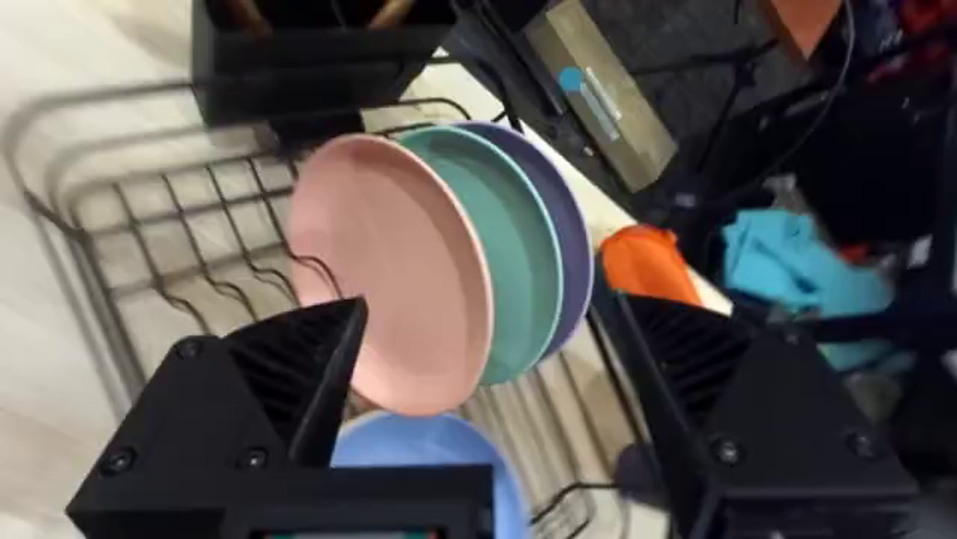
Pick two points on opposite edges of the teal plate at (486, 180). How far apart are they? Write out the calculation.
Physical size ~ 15.2 cm
Opposite edges: (458, 129), (537, 360)
Apparent size = sqrt((537 - 458)**2 + (360 - 129)**2) = 244 px
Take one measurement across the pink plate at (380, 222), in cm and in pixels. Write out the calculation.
Physical size ~ 17.2 cm
Opposite edges: (338, 137), (456, 406)
Apparent size = sqrt((456 - 338)**2 + (406 - 137)**2) = 294 px
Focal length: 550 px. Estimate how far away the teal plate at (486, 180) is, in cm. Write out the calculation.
Depth = focal length * physical size / apparent size = 550 * 15.2 / 244 = 34.3 cm
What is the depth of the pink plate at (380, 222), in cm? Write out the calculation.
Depth = focal length * physical size / apparent size = 550 * 17.2 / 294 = 32.2 cm
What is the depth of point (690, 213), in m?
2.08
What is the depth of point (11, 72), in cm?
33.1
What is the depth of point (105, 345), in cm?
33.0
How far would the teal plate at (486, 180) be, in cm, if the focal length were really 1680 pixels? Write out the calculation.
Depth = focal length * physical size / apparent size = 1680 * 15.2 / 244 = 104.7 cm
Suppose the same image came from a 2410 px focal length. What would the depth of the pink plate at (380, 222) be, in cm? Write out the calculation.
Depth = focal length * physical size / apparent size = 2410 * 17.2 / 294 = 141.0 cm
